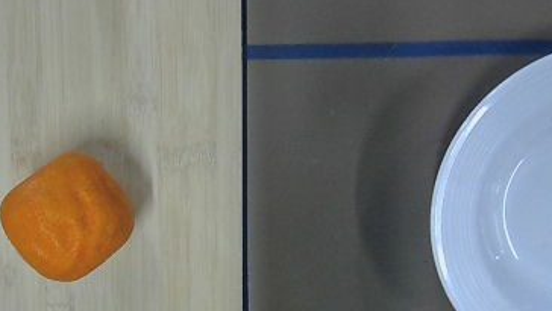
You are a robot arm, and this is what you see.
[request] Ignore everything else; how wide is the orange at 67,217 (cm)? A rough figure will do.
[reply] 7 cm
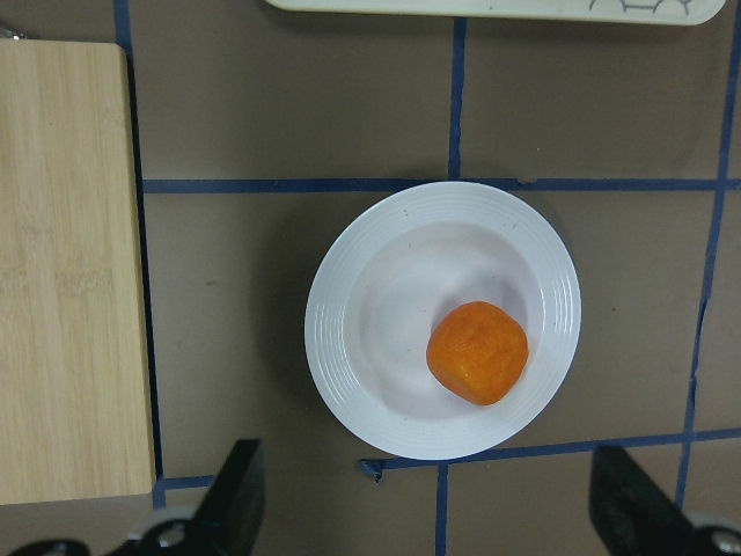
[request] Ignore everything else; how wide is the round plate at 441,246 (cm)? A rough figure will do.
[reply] 22 cm
